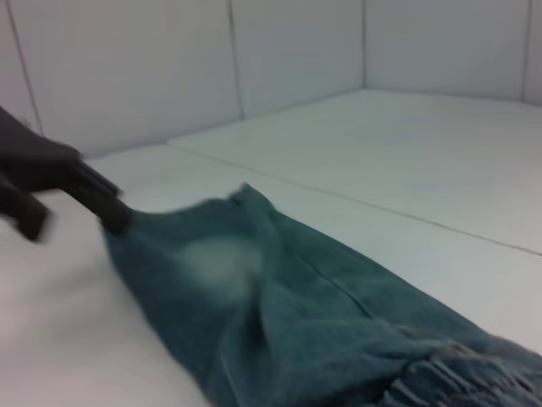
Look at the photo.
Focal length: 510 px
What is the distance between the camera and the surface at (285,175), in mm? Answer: 717
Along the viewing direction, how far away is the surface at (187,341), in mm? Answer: 363
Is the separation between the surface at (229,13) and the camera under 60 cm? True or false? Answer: false
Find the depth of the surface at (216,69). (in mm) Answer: 963
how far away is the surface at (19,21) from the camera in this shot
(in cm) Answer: 74.1
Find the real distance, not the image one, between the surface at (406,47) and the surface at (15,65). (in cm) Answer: 76.3
